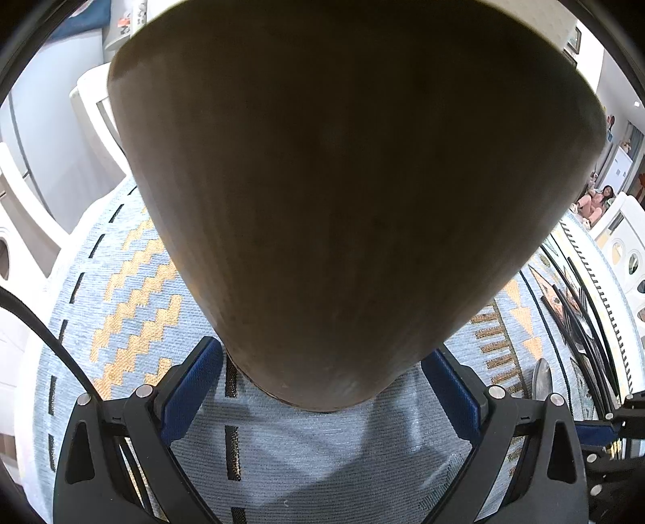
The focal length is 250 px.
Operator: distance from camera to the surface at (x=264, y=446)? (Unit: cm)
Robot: Roughly 9.3 centimetres from the viewpoint.
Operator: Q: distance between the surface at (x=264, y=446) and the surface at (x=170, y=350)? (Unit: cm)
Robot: 7.0 centimetres or so.
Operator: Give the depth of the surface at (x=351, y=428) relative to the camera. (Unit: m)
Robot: Roughly 0.102 metres from the viewpoint.
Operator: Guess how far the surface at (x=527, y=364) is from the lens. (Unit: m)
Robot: 0.125 metres, roughly.
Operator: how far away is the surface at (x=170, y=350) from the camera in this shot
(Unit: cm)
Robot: Its depth is about 11.3 centimetres.
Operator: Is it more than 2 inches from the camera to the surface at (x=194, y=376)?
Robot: yes
